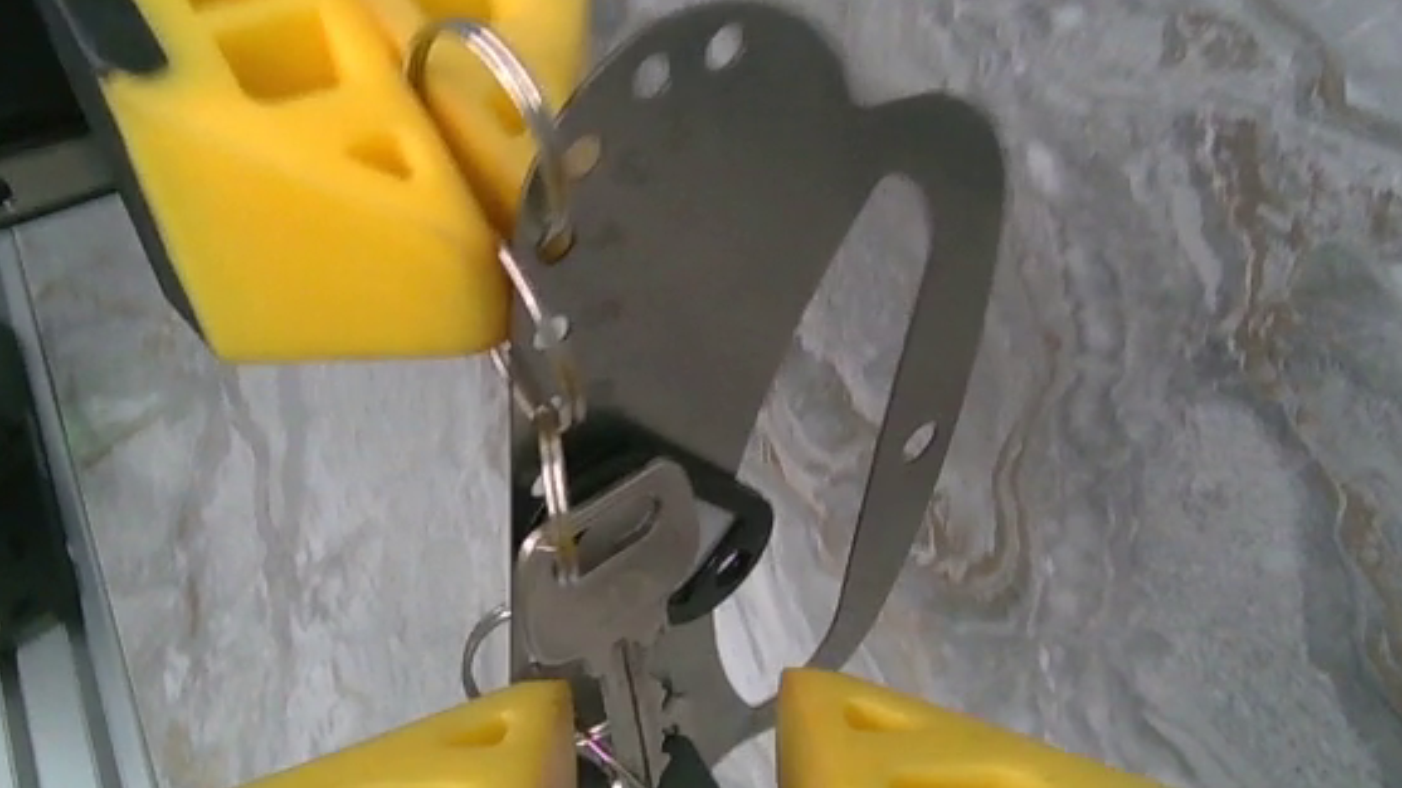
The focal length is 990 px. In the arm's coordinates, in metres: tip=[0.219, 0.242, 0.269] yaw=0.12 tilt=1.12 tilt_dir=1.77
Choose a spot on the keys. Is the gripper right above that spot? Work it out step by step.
Keys: at (612, 567)
Going straight down, the gripper lands: below the picture
Error right in the picture ≈ -0.009 m
Error up in the picture ≈ 0.021 m
Picture right, in the arm's axes = (cos(yaw), sin(yaw)) = (cos(0.12), sin(0.12)) = (0.993, 0.120)
Picture up, in the arm's axes = (-sin(yaw), cos(yaw)) = (-0.120, 0.993)
Move = error right · picture right + error up · picture up = -0.009 · (0.993, 0.120) + 0.021 · (-0.120, 0.993) = (-0.011, 0.020) m
Target = tip + move = (0.219, 0.242) + (-0.011, 0.020) = (0.208, 0.262) m
Distance to move = √((-0.011)² + 0.020²) = 0.023 m
Lined up (within 0.02 m)? 0.023 ≥ 0.02, so no
